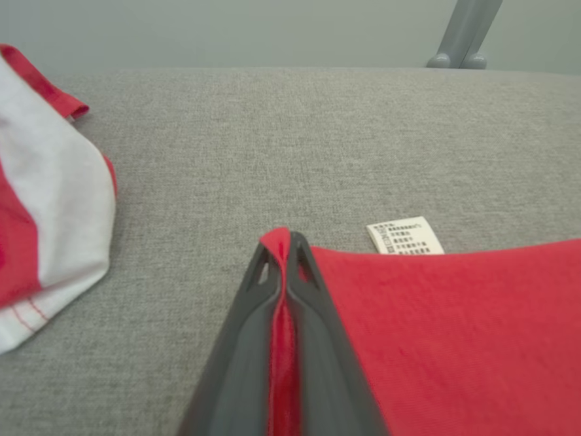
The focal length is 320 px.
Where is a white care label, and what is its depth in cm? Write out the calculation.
Pixel: (405, 236)
Edges: (371, 237), (435, 235)
Size in the image = √((435 − 371)² + (237 − 235)²) = 64 px
Physical size ≈ 2.7 cm
Distance from the camera = focal length × physical size ÷ size in the image = 320 × 2.7 ÷ 64 = 13.5 cm
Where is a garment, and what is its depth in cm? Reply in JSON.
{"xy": [521, 344], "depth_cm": 10.6}
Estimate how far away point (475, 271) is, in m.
0.121
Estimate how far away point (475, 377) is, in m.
0.100
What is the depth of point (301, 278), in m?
0.090
